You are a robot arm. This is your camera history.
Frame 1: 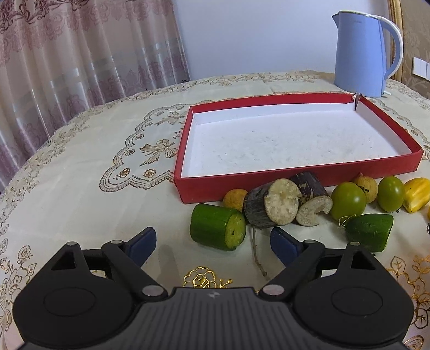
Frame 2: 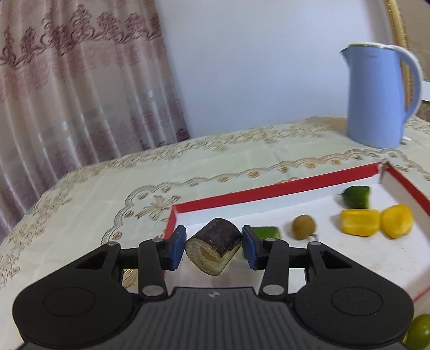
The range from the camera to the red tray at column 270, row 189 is 24.8 centimetres.
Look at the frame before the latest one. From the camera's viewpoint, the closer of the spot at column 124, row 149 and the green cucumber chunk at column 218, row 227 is the green cucumber chunk at column 218, row 227.
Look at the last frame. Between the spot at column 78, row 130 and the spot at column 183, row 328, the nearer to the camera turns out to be the spot at column 183, row 328.
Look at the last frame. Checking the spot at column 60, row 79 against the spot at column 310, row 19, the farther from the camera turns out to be the spot at column 310, row 19.
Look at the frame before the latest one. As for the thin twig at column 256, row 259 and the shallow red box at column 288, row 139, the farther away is the shallow red box.
